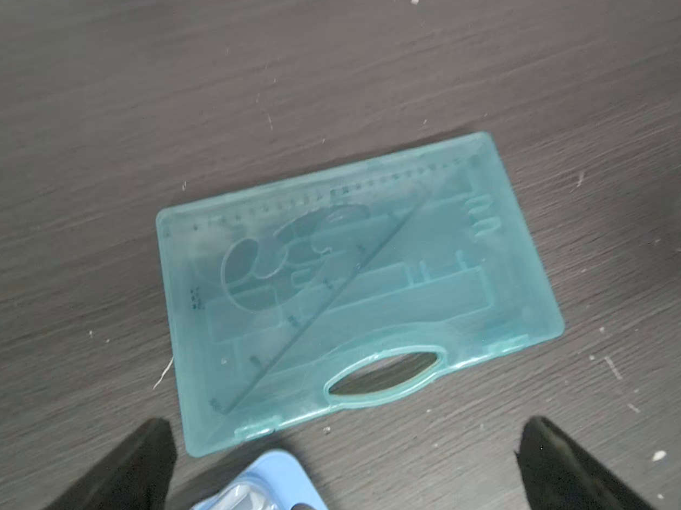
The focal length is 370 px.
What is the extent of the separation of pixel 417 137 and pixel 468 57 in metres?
0.096

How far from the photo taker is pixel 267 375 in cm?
25.1

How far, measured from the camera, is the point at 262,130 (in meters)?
0.293

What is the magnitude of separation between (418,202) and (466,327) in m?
0.095

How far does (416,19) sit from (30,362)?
398 millimetres

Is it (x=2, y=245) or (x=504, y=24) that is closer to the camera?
(x=2, y=245)

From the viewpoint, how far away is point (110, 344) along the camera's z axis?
24.6 cm

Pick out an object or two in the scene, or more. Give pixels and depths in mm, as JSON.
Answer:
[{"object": "ruler", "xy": [317, 197], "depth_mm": 283}]

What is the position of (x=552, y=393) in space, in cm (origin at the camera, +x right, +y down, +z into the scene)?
(14.9, 9.1, 26.4)

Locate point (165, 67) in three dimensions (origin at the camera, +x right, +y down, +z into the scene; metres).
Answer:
(-0.148, -0.149, 0.300)

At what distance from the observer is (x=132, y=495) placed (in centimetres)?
7.7

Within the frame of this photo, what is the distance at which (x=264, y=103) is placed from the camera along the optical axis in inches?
11.78

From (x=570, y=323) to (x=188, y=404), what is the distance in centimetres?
27.6

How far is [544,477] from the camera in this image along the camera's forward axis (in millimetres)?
90

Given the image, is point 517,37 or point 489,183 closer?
point 489,183

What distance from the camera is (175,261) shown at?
0.263 m

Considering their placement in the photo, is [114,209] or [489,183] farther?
[489,183]

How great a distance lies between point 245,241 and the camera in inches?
10.67
